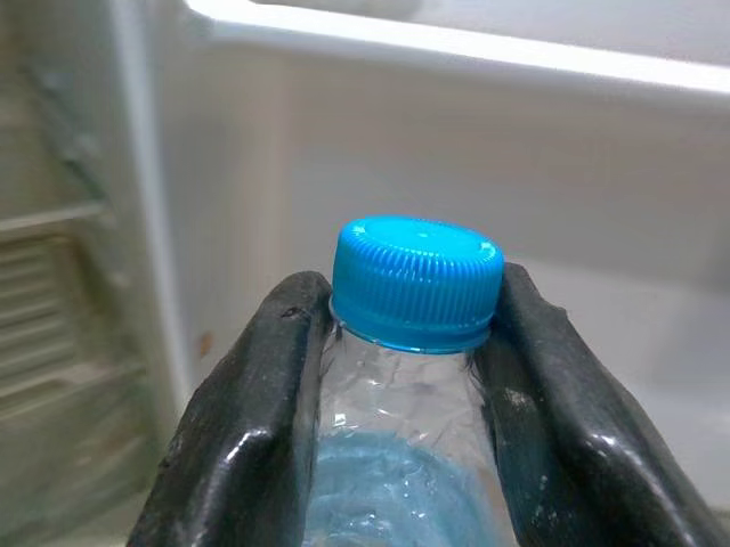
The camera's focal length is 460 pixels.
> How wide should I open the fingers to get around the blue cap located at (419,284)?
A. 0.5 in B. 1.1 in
B.
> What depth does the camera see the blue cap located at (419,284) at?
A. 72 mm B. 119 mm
A.
